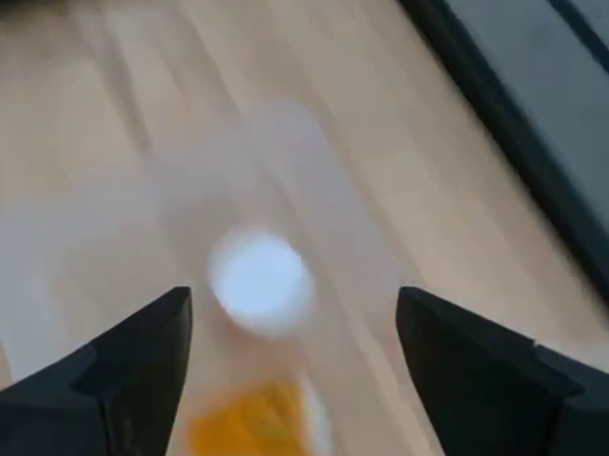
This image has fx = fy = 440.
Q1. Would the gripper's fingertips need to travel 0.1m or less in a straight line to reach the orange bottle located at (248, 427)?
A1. no

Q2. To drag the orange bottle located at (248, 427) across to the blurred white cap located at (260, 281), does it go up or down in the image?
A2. up

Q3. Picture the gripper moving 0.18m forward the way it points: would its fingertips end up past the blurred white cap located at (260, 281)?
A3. yes

